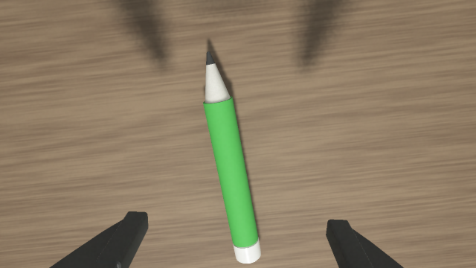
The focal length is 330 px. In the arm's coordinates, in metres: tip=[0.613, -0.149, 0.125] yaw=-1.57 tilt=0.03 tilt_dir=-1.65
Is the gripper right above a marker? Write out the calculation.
Marker: pixel (230, 165)
Where the gripper would land: (236, 162)
Offset right in the picture: about -0.003 m
Offset up in the picture: about -0.002 m
Picture right, in the arm's axes = (cos(yaw), sin(yaw)) = (cos(-1.57), sin(-1.57)) = (0.001, -1.000)
Picture up, in the arm's axes = (-sin(yaw), cos(yaw)) = (1.000, 0.001)
Move = offset right * picture right + offset up * picture up = -0.003 * (0.001, -1.000) + (-0.002) * (1.000, 0.001) = (-0.002, 0.003) m
Target = tip + move = (0.613, -0.149) + (-0.002, 0.003) = (0.611, -0.146) m
Length of the move = sqrt((-0.002)^2 + 0.003^2) = 0.004 m
Lined up (within 0.02 m)? 0.004 < 0.02, so yes
